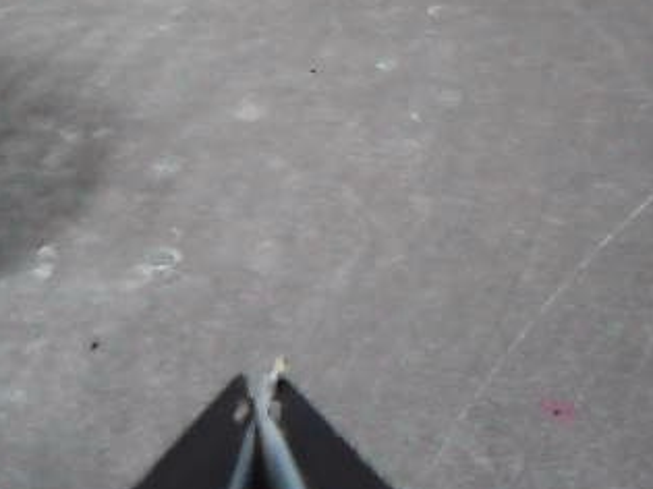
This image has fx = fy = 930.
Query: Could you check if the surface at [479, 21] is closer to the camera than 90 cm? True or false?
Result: true
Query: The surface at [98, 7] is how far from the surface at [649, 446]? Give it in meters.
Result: 0.468
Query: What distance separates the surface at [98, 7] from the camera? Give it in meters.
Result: 0.616
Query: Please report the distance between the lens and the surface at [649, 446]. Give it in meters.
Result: 0.285
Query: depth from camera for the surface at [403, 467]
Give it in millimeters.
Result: 282
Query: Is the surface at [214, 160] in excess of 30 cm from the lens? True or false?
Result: true
